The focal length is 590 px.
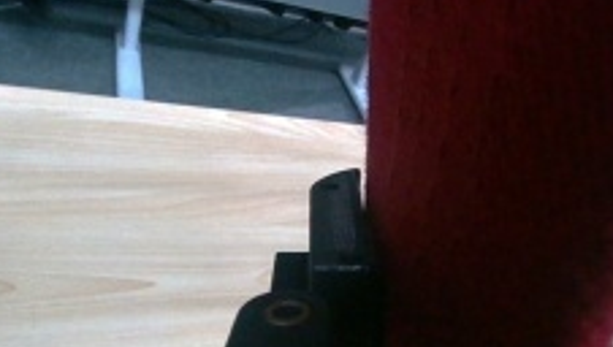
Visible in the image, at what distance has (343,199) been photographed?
0.344 ft

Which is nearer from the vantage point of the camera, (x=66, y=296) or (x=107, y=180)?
(x=66, y=296)

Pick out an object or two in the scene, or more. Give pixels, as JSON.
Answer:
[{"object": "red fabric", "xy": [546, 147]}]

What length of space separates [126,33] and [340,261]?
1645mm

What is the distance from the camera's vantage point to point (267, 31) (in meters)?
2.069

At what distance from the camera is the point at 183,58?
1738 millimetres

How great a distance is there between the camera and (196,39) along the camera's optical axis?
73.04 inches

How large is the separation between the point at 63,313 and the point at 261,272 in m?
0.117

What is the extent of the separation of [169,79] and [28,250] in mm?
1339

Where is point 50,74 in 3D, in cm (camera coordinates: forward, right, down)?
(147.5, -62.9, -24.2)

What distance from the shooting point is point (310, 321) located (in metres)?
0.072

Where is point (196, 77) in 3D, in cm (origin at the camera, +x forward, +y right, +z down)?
(167.6, -30.6, -26.8)

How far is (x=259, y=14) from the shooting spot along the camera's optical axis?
2157 millimetres

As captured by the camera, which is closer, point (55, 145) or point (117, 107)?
point (55, 145)

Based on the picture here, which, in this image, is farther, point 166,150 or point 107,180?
point 166,150

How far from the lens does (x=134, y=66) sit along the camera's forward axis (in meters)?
1.569

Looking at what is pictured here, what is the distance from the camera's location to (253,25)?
2.075 m

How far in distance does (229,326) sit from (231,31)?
1755mm
